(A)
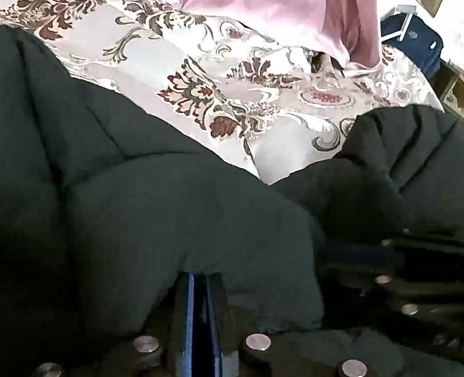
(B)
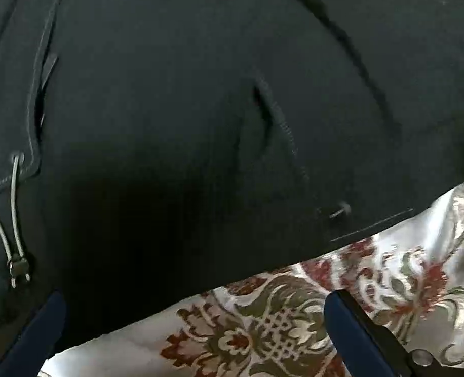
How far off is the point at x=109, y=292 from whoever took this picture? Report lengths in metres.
0.137 meters

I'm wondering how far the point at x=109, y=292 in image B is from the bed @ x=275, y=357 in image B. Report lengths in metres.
0.105 meters

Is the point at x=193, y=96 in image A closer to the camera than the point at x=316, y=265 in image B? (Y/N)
N

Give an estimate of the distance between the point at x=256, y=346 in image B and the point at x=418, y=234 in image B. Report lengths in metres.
0.123 meters

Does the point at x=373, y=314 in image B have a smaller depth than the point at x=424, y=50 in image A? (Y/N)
Y

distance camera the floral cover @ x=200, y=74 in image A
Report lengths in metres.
0.308 meters

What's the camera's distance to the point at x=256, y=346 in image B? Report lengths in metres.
0.167 meters

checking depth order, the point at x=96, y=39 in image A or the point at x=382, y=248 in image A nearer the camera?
the point at x=382, y=248 in image A

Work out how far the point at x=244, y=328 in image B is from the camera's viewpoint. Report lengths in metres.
0.168 meters

